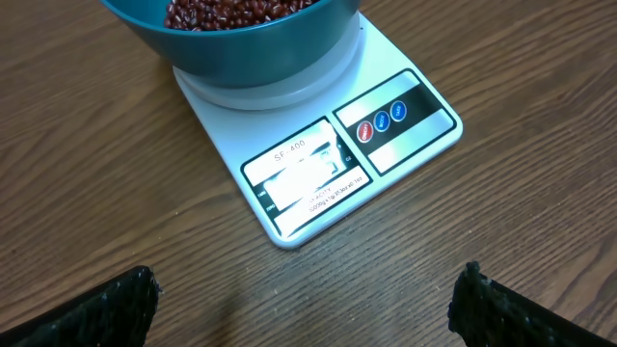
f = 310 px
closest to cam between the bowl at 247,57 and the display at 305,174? The closer one is the bowl.
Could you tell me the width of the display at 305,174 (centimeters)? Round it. 7 centimeters, roughly.
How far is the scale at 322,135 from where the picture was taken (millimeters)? 211 millimeters.
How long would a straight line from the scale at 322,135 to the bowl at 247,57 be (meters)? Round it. Estimated: 0.07 meters.
